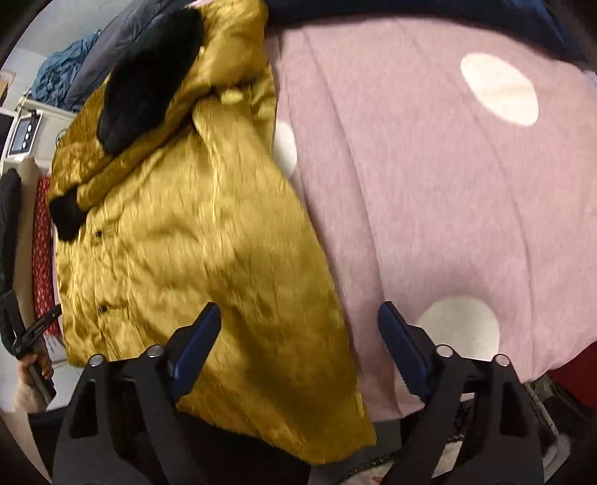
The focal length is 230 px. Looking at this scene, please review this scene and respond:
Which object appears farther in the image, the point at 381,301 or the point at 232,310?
the point at 232,310

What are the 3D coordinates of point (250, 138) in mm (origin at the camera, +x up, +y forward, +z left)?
(72, 147, 34)

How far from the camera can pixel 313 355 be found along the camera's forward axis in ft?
0.44

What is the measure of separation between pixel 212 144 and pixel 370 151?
0.11m

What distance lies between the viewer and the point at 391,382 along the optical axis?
11.6 centimetres

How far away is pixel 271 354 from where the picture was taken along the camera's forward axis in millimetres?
143

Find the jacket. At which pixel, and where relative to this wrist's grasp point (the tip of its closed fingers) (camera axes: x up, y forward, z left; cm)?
[178, 224], offset (5.1, 4.3, 10.1)

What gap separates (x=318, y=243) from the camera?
0.445 feet

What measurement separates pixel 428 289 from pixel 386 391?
0.238 feet

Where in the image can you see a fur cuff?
(149,74)

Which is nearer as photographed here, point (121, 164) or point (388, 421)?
point (388, 421)

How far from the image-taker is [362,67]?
0.12 meters

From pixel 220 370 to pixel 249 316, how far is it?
0.185 ft

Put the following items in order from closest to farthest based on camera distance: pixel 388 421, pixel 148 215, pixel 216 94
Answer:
pixel 388 421 → pixel 216 94 → pixel 148 215

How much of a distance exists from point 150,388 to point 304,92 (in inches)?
7.29

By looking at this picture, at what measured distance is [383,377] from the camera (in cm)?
11.9

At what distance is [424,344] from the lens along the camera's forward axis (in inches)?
2.73

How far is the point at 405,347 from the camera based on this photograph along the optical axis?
0.246 ft

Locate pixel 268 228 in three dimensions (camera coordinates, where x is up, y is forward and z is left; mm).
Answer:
(8, 143, 19)
